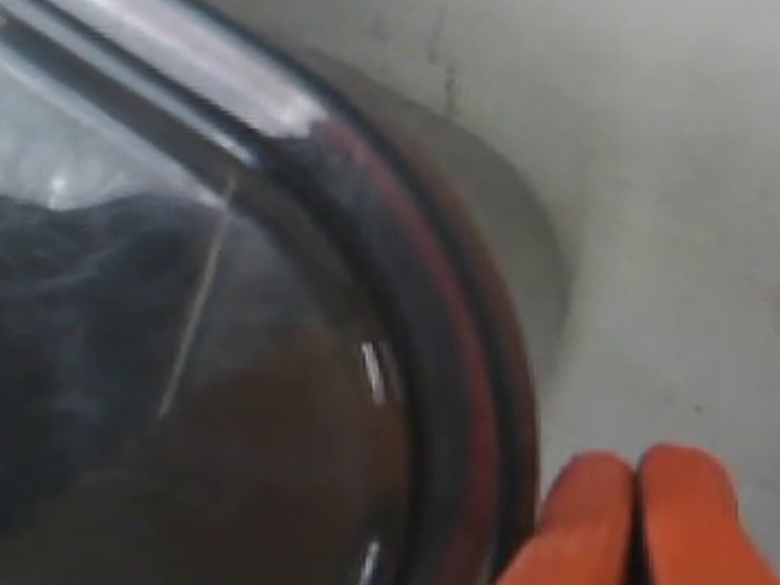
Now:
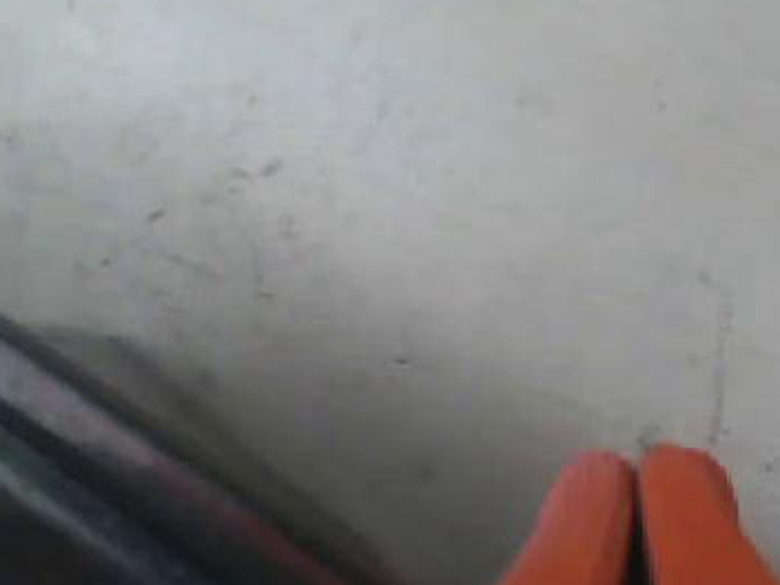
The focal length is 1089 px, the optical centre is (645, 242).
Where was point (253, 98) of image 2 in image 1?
out of view
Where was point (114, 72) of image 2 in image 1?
out of view
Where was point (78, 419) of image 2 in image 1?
out of view
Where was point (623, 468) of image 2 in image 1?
on the gripper
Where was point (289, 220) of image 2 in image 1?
out of view
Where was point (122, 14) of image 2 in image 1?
out of view
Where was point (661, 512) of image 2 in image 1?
on the gripper
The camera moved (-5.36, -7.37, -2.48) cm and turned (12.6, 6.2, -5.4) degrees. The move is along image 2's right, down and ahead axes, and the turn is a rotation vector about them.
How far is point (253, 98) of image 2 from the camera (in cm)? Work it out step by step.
In image 1: out of view, so can't triangulate
Estimated depth: about 22.4 cm
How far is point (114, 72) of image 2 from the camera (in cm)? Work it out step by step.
In image 1: out of view, so can't triangulate
Estimated depth: about 23.3 cm
